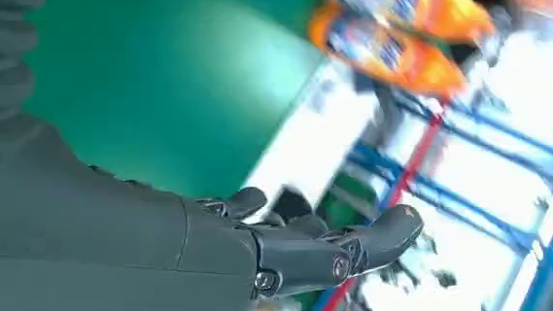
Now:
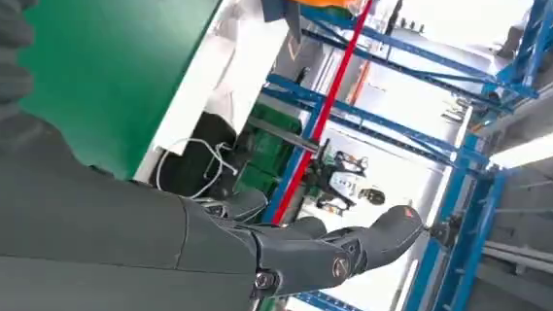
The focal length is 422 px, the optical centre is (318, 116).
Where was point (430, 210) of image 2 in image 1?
[504, 305]
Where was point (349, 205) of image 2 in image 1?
[415, 282]
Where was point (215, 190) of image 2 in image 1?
hidden
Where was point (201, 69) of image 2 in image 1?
[285, 140]
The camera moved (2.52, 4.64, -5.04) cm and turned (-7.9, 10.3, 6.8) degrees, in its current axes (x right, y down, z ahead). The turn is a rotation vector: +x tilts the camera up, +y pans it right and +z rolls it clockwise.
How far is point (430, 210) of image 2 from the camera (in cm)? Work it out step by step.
Same point in image 1: (504, 305)
Lens distortion: small
With the camera's turn undone = (504, 305) rotated by (7.9, -10.3, -6.8) degrees = (428, 213)
Disparity in y = 213 - 210 = 3 px, too small to triangulate
Depth: about 550.5 cm
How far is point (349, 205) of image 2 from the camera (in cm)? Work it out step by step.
Same point in image 1: (415, 282)
Lens distortion: small
With the camera's turn undone = (415, 282) rotated by (7.9, -10.3, -6.8) degrees = (349, 207)
Disparity in y = 207 - 205 = 2 px, too small to triangulate
Depth: about 395.1 cm
